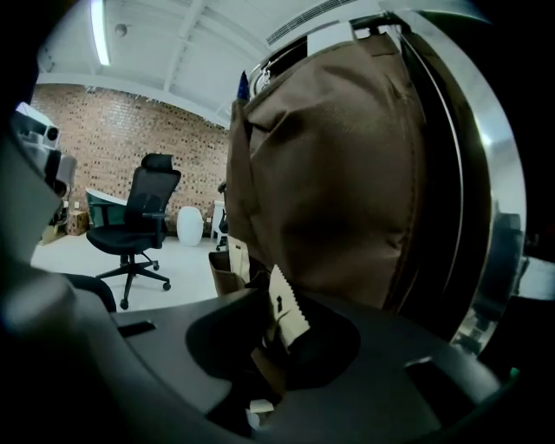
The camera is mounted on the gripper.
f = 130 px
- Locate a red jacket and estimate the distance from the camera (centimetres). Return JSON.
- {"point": null, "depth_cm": null}
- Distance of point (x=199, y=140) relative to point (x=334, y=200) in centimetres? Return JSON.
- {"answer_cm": 302.1}
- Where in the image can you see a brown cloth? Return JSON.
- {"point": [339, 173]}
